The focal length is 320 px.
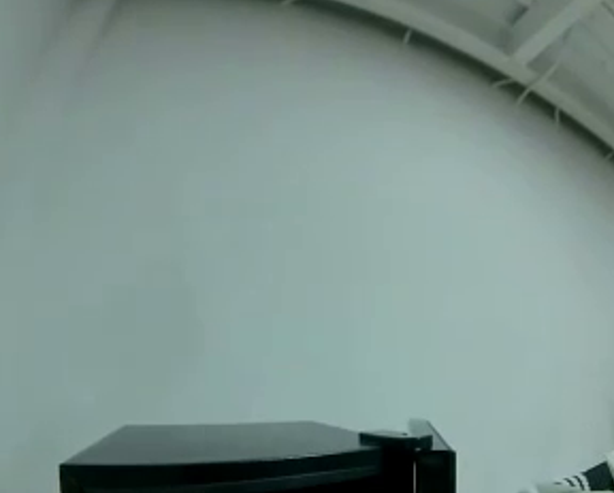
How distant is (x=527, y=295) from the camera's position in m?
1.149

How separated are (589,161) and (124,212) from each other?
2541 mm

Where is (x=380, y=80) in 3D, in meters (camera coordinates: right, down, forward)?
(0.285, -0.702, 1.332)

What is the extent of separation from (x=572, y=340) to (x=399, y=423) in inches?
39.96

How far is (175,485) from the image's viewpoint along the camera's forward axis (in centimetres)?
22.9

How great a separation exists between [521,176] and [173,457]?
1.714 m

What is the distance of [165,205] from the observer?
0.900 metres

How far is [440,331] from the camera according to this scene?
0.973m

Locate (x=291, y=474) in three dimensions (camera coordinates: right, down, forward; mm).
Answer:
(-21, 223, 266)

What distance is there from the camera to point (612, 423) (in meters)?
1.075

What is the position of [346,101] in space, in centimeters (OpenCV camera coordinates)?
(13.7, -54.8, 122.6)

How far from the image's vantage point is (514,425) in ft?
3.012

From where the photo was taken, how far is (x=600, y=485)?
0.830 m

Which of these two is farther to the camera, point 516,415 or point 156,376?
point 516,415

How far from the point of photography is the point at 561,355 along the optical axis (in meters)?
1.103

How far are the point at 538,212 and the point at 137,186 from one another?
161.6 centimetres

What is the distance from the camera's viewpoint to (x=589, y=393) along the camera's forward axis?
1086mm

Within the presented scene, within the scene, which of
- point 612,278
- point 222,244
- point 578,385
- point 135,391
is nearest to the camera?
point 135,391

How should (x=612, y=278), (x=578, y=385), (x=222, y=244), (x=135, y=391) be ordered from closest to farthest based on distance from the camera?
1. (x=135, y=391)
2. (x=222, y=244)
3. (x=578, y=385)
4. (x=612, y=278)

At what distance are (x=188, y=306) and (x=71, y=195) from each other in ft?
1.548

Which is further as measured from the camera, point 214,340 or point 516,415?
point 516,415

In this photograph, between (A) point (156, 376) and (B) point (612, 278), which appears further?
(B) point (612, 278)

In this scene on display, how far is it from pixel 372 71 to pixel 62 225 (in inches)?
48.63
